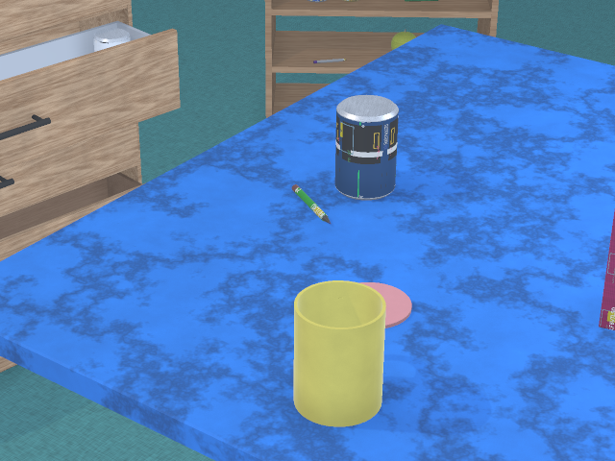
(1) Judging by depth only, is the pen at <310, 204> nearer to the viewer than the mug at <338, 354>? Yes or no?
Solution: No
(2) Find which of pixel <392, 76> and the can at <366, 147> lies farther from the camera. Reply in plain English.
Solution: Pixel <392, 76> is more distant.
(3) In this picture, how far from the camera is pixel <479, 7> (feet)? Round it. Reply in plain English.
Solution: It's 11 feet away.
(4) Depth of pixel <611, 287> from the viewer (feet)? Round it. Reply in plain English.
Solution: Depth: 4 feet.
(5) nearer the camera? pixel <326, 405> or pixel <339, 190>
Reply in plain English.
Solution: Pixel <326, 405>, it seems.
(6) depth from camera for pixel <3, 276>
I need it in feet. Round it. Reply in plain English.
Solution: Approximately 5 feet.
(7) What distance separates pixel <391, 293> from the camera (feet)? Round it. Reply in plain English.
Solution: Close to 5 feet.
